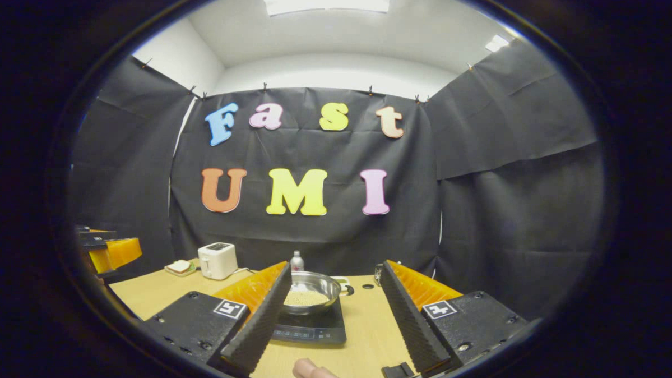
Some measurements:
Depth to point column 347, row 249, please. around 99.9 centimetres
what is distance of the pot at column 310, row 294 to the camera around 54.7 centimetres
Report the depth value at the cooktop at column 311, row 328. around 34.4 centimetres
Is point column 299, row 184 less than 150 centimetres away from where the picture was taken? yes
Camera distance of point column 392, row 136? around 118.2 centimetres
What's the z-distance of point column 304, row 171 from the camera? around 111.5 centimetres
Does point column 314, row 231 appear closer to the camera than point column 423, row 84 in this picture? yes
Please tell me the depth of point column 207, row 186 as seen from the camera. around 97.1 centimetres
